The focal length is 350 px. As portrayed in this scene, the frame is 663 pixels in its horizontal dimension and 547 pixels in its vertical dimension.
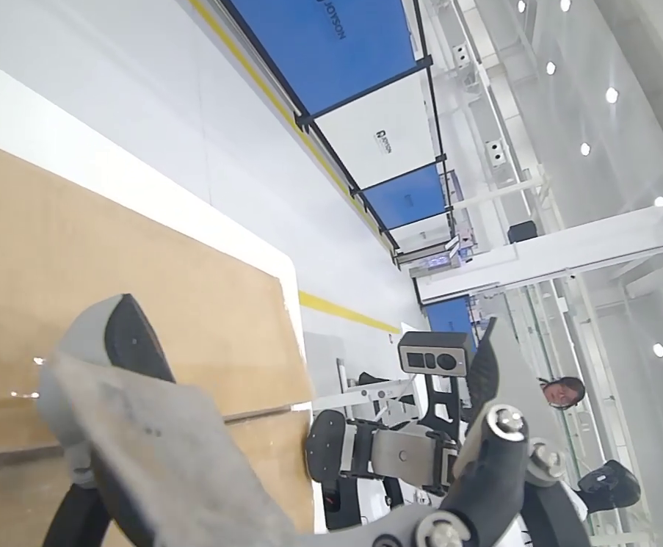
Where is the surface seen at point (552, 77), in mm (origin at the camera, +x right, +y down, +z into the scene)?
(3127, -2781, 5174)

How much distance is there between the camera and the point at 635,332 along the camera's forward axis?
4922 millimetres

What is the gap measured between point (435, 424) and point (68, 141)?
0.463 m

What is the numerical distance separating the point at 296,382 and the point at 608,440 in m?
6.578

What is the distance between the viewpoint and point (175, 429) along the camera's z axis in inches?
2.97

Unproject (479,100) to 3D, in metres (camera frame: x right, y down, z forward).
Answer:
(2.097, -2.455, 5.245)

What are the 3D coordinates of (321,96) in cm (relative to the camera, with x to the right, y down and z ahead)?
(-8.2, -136.7, 281.2)

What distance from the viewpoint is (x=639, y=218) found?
411.0 centimetres

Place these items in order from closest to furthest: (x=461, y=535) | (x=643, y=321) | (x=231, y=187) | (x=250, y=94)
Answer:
(x=461, y=535) < (x=231, y=187) < (x=250, y=94) < (x=643, y=321)

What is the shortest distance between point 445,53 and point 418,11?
3261 mm

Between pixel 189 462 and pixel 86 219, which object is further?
pixel 86 219

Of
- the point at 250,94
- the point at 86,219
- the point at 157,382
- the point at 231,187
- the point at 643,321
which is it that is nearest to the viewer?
the point at 157,382

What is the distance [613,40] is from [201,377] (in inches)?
232.36

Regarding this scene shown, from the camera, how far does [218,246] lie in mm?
525

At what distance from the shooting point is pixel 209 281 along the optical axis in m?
0.226

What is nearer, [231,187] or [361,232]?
[231,187]

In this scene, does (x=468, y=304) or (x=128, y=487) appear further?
(x=468, y=304)

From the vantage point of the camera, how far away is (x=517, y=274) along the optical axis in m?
4.801

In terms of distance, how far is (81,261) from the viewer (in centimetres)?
14.6

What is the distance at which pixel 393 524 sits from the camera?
6.0 centimetres

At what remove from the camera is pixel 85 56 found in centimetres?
114.2

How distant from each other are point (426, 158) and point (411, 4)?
4.947 ft

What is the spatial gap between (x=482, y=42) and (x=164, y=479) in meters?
7.029
